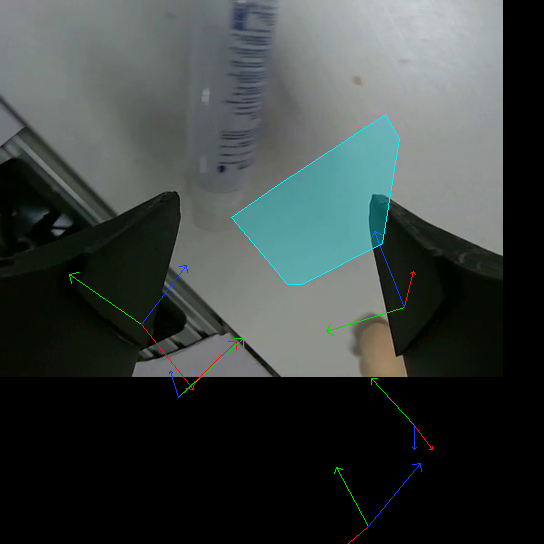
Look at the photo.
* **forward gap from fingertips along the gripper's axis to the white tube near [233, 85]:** 92 mm
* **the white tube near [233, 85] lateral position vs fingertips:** left by 27 mm
